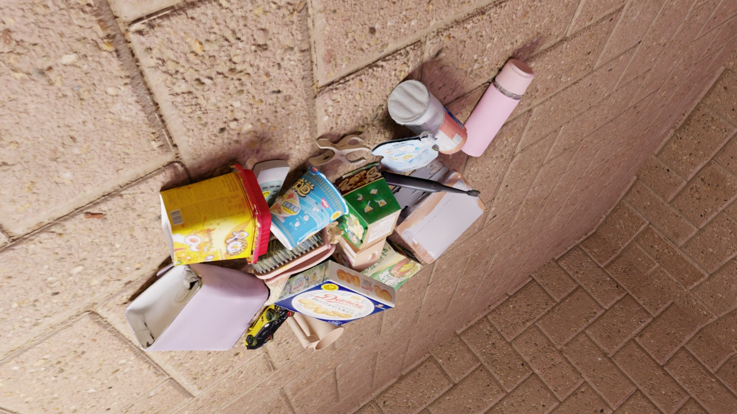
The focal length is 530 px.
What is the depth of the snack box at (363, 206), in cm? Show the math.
Endpoints: (345, 173), (380, 240)
True size ≈ 13.8 cm
Size in pixels = √((380 - 345)² + (240 - 173)²) = 76 px
Distance from the camera = focal length · true size / size in pixels = 530 · 13.8 / 76 = 96.2 cm
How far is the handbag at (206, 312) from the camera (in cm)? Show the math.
Endpoints: (126, 308), (262, 306)
True size ≈ 22.1 cm
Size in pixels = √((262 - 126)² + (308 - 306)²) = 136 px
Distance from the camera = focal length · true size / size in pixels = 530 · 22.1 / 136 = 86.1 cm
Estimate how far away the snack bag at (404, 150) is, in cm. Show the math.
Endpoints: (371, 154), (435, 139)
True size ≈ 11.3 cm
Size in pixels = √((435 - 371)² + (154 - 139)²) = 66 px
Distance from the camera = focal length · true size / size in pixels = 530 · 11.3 / 66 = 90.7 cm
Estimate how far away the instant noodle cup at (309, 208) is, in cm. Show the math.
Endpoints: (275, 237), (334, 186)
True size ≈ 12.3 cm
Size in pixels = √((334 - 275)² + (237 - 186)²) = 78 px
Distance from the camera = focal length · true size / size in pixels = 530 · 12.3 / 78 = 83.6 cm
